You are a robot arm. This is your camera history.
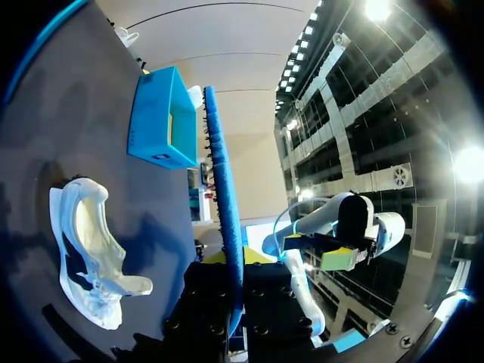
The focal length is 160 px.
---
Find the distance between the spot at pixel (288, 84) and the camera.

5.61 metres

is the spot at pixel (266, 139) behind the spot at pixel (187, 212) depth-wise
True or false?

True

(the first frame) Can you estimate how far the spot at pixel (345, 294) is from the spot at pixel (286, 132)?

7.54 metres

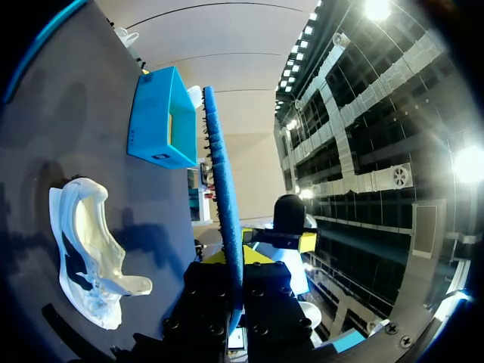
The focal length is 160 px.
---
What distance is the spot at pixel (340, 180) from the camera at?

4.62 metres

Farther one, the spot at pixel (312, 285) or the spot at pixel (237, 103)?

The spot at pixel (312, 285)

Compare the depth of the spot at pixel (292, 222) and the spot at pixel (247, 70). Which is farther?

The spot at pixel (247, 70)

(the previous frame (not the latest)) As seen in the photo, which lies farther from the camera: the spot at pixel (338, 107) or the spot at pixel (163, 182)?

The spot at pixel (338, 107)

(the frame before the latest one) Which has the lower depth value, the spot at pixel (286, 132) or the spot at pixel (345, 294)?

The spot at pixel (345, 294)

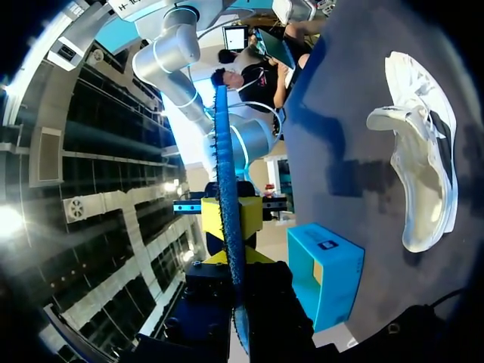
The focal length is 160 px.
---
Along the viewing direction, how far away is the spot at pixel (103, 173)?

3.09 metres

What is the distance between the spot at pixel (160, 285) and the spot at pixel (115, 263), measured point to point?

2.17 metres

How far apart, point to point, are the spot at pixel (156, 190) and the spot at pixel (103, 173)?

2.32 metres

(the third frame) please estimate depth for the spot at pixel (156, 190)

5.28 metres

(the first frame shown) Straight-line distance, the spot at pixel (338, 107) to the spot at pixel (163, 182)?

5.52 metres

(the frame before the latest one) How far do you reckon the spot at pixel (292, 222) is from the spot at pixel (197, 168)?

1.73 metres

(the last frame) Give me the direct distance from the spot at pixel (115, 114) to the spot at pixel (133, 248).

4.13 metres

